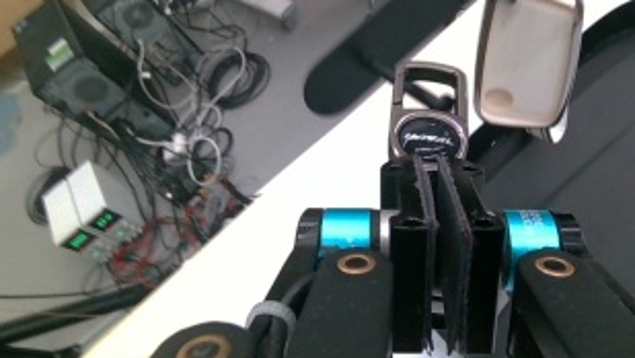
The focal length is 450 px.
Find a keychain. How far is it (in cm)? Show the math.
Pixel: (533, 11)
Opposite edges: (481, 26), (578, 43)
Apparent size = sqrt((578 - 481)^2 + (43 - 26)^2) = 98 px
Real size ≈ 3.9 cm
Depth = focal length * real size / apparent size = 450 * 3.9 / 98 = 17.9 cm
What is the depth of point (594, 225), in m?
0.279
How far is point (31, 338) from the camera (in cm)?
106.2
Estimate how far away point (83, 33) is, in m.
1.268
